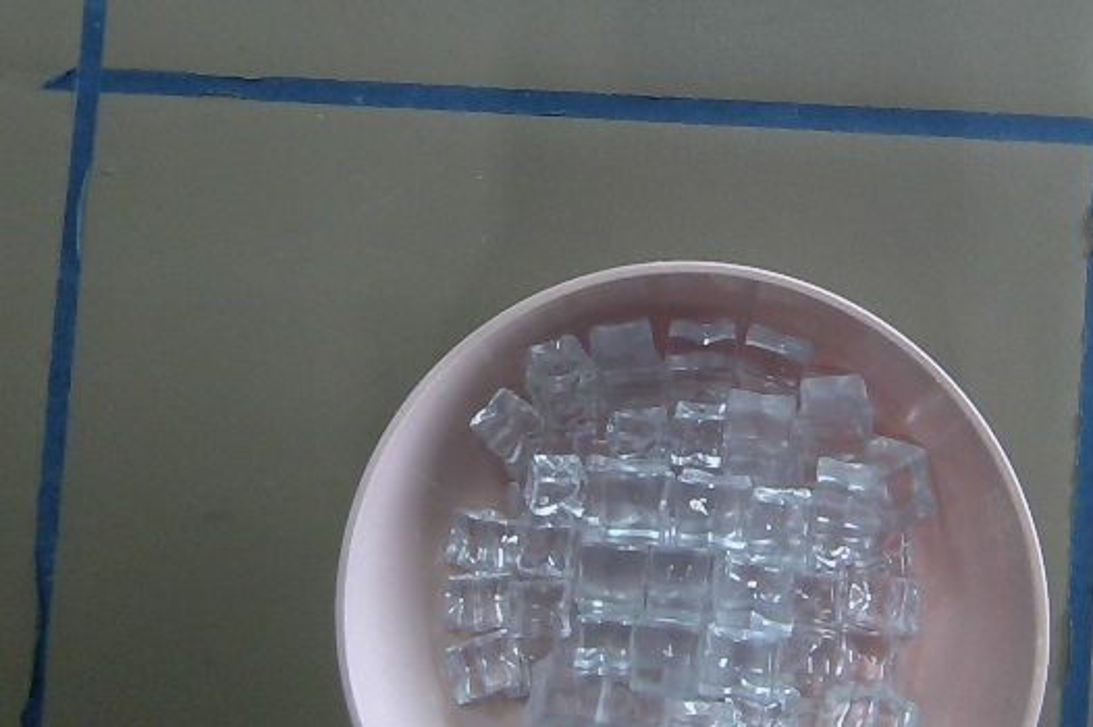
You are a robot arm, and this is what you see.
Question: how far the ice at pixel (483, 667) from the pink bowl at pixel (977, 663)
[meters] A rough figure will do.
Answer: approx 0.16 m

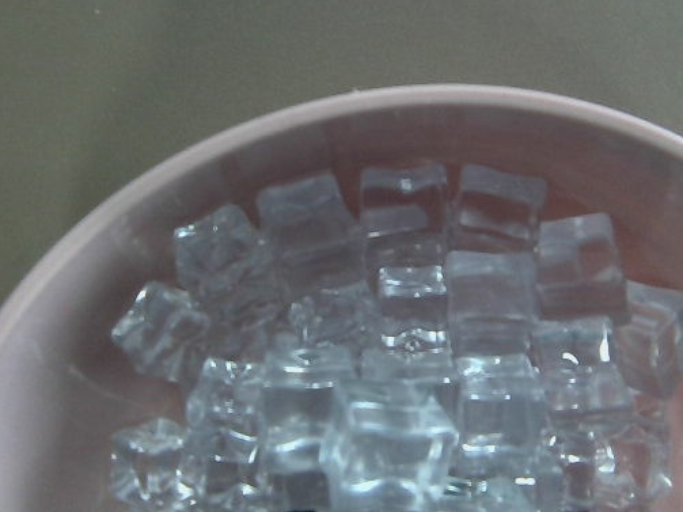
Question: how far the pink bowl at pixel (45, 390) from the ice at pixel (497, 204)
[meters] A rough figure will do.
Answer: approx 0.12 m

